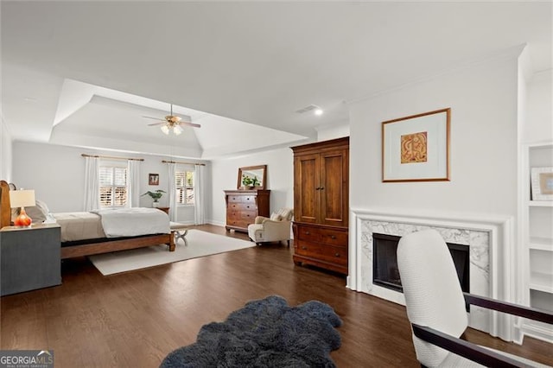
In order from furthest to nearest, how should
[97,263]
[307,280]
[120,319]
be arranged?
[97,263], [307,280], [120,319]

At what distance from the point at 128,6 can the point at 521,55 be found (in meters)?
3.22

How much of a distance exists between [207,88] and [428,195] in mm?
2850

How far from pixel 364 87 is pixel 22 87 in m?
4.16

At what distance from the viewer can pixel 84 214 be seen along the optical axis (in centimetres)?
524

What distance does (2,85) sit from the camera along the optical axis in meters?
2.97

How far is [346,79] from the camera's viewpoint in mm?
2898

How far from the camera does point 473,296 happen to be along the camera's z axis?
59.1 inches

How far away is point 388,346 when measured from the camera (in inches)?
84.1

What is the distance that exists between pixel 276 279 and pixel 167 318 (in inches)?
63.4

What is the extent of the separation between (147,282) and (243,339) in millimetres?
2191

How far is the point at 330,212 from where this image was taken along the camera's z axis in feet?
13.0

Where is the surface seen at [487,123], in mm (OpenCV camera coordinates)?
(1986, -564, 2367)

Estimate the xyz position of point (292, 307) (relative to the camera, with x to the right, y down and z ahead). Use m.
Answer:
(0.18, 1.35, 2.77)

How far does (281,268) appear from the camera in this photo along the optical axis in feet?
14.2

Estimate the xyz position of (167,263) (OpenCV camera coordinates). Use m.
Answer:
(-1.97, 1.44, 4.54)

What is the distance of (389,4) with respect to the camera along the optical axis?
5.55 ft

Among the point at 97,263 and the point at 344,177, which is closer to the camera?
the point at 344,177

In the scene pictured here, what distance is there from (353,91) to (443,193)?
1.60 metres

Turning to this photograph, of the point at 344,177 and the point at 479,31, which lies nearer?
the point at 479,31

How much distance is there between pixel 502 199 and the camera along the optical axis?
2.29 metres

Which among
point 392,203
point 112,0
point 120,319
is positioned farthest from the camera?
point 392,203

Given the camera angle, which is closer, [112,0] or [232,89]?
[112,0]
